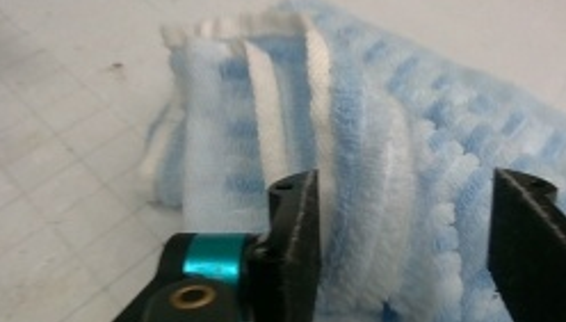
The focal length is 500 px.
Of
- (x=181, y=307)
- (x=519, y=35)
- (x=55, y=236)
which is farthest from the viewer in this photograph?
(x=519, y=35)

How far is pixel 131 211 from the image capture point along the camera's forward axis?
192mm

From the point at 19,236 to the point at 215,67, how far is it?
103 millimetres

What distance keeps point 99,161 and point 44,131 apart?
0.033 meters

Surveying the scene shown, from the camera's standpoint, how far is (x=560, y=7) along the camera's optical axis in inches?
9.63

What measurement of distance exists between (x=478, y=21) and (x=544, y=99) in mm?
61

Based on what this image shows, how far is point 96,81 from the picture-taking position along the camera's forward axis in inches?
9.59

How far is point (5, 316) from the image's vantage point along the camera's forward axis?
0.171m

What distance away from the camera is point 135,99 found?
0.764ft

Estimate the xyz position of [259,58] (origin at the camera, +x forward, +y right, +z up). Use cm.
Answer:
(13.0, -0.5, 2.6)

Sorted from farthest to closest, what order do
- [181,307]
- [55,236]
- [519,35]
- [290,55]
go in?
[519,35] > [55,236] > [290,55] > [181,307]

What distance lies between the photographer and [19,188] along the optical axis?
0.676ft

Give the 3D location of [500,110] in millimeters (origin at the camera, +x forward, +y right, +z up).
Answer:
(198, 91, 21)

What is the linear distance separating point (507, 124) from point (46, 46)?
0.221 metres

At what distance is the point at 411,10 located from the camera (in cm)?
25.5

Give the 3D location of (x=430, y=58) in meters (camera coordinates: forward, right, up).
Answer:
(0.224, 0.068, 0.047)

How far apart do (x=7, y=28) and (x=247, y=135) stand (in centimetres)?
20.1

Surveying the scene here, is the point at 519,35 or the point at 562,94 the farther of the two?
the point at 519,35

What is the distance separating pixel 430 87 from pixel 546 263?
145 millimetres

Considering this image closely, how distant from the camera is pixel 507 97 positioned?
0.673 feet

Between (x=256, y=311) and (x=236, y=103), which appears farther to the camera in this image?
(x=236, y=103)

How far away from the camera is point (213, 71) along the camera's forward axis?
5.72 inches

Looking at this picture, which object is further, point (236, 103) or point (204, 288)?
point (236, 103)
